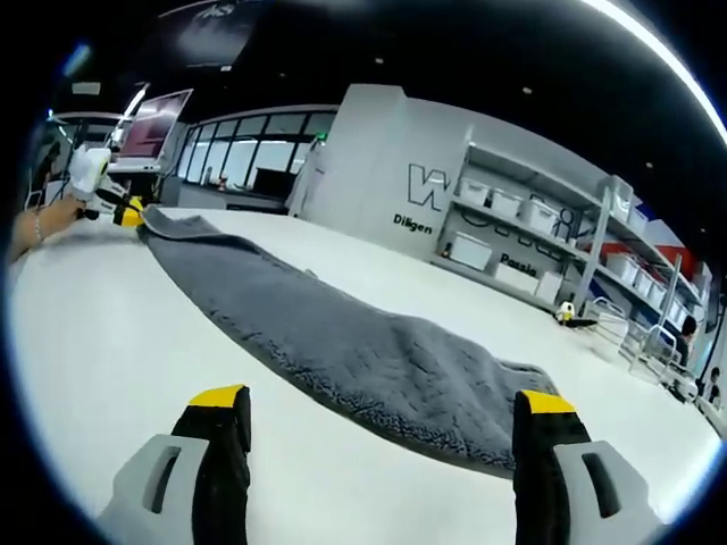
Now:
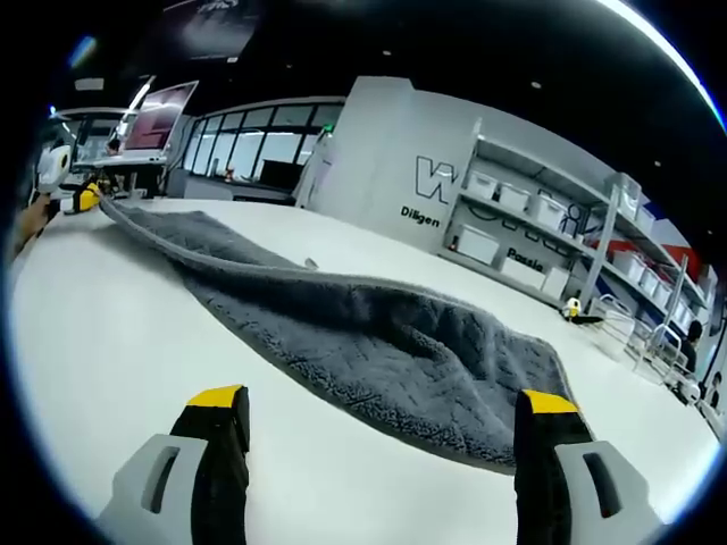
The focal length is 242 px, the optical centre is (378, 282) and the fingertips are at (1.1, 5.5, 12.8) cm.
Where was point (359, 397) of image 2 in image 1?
[362, 405]
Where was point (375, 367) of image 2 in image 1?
[377, 376]
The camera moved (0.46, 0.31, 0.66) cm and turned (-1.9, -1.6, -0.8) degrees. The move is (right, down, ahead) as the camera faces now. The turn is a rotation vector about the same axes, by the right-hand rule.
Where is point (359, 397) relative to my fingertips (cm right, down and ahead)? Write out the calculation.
In image 1: (362, 405)
Lens distortion: small
Corrected for the turn = (362, 405) rotated by (1.9, 1.6, 0.8) degrees = (367, 395)
Shift in x = 367 - 359 = 8 px, too small to triangulate
Estimated depth: about 13.7 cm
Right of the camera: about -1.1 cm
Down from the camera: about 7.1 cm
From the fingertips = (right, down, depth) - fingertips = (-1.1, 7.1, 13.7) - (1.1, 5.5, 12.8) = (-2.2, 1.6, 0.9) cm
If I closed now, would that point be between the fingertips? maybe
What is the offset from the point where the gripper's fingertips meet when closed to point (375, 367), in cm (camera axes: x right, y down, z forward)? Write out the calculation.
In image 1: (377, 376)
Lens distortion: small
Corrected for the turn = (377, 376) rotated by (1.9, 1.6, 0.8) degrees = (382, 367)
Shift in x = 382 - 375 = 7 px, too small to triangulate
Estimated depth: about 17.1 cm
Right of the camera: about -0.2 cm
Down from the camera: about 6.3 cm
From the fingertips = (right, down, depth) - fingertips = (-0.2, 6.3, 17.1) - (1.1, 5.5, 12.8) = (-1.3, 0.8, 4.3) cm
If I closed now, would that point be between the fingertips? no
